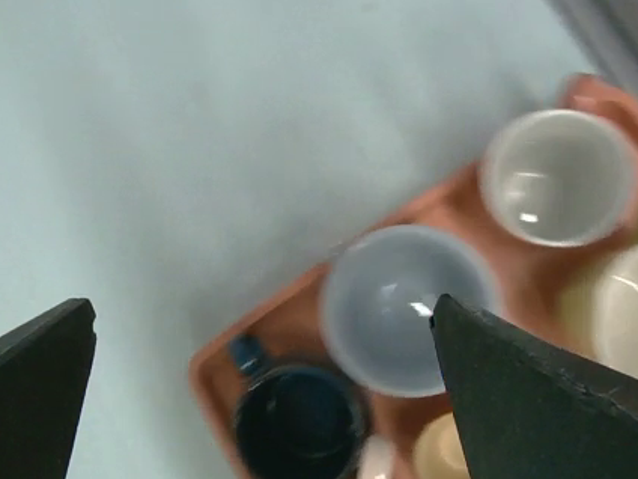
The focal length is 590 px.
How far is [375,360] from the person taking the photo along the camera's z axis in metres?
0.314

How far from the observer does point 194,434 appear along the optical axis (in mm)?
427

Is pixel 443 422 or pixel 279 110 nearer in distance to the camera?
pixel 443 422

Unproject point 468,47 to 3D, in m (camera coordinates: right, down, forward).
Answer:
(0.104, -0.134, 0.421)

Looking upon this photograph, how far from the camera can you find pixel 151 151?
1.484 feet

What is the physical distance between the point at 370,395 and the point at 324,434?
0.052 meters

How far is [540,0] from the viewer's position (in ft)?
1.369

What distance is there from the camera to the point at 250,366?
1.188 ft

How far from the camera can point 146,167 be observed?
45.2 centimetres

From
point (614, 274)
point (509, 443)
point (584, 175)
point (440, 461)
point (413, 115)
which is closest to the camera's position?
point (509, 443)

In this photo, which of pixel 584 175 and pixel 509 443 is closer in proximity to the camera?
pixel 509 443

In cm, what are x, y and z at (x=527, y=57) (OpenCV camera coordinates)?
(14.1, -12.4, 41.4)

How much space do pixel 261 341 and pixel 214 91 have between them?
0.193 meters

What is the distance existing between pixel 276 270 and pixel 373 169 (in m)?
0.100

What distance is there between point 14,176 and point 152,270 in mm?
151

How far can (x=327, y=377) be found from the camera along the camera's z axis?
13.39 inches

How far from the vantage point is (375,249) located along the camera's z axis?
313mm

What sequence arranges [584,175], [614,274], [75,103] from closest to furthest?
[614,274]
[584,175]
[75,103]

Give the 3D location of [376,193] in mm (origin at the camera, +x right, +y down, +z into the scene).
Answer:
(40, -32, 421)

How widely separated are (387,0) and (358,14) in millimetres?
22

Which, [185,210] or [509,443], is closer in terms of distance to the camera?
[509,443]

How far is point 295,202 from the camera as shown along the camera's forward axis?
1.410 ft

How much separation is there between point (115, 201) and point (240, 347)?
6.67 inches
